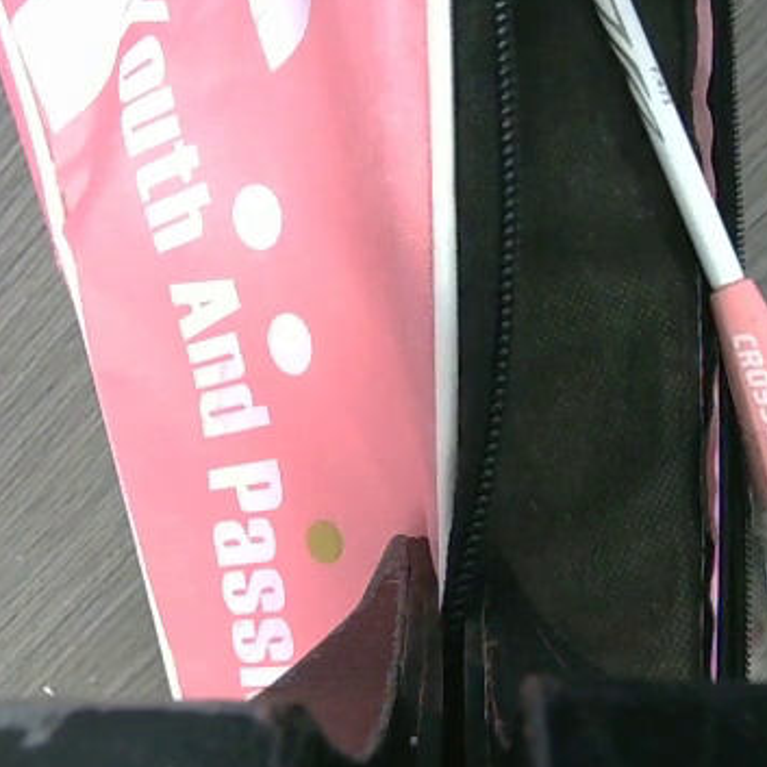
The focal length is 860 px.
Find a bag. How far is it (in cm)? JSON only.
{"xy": [376, 261], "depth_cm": 15.9}
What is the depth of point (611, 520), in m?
0.184
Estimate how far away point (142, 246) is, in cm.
19.3
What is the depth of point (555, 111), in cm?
18.2
